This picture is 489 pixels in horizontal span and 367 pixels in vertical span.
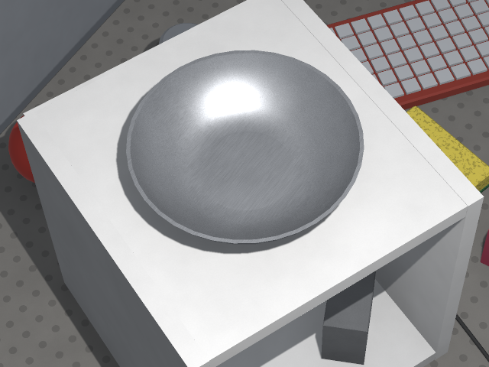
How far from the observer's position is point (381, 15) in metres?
1.391

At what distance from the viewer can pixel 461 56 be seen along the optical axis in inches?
53.52

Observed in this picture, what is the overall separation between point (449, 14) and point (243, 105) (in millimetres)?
461

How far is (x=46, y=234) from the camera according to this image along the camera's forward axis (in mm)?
1265

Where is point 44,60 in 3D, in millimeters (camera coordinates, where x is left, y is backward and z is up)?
(261, -1659, 160)

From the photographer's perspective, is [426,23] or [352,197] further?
[426,23]

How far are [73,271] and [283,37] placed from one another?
0.287 m

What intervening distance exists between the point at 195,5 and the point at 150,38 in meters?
0.068

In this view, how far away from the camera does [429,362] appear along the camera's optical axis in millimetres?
1174

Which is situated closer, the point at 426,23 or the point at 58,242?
the point at 58,242

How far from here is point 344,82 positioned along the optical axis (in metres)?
1.029

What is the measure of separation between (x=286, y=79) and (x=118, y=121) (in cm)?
13.8

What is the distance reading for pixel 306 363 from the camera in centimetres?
116.2

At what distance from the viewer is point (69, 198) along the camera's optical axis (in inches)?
38.57

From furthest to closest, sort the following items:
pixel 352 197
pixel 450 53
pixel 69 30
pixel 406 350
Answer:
1. pixel 69 30
2. pixel 450 53
3. pixel 406 350
4. pixel 352 197

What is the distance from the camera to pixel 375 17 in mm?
1389

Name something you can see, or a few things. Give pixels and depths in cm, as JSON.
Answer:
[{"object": "bowl", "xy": [244, 147], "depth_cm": 99.1}]

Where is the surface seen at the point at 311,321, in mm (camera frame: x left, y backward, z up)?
(-62, -1186, -129)
